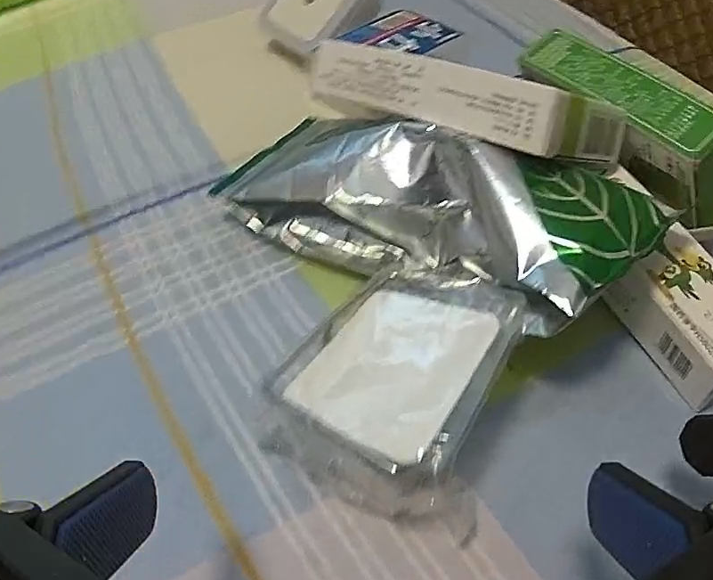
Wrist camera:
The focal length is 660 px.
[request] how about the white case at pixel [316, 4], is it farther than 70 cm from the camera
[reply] no
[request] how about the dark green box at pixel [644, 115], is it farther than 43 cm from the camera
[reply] no
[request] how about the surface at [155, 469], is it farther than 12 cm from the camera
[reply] yes
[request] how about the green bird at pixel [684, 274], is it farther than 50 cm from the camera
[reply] no
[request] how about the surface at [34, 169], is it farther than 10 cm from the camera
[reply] yes
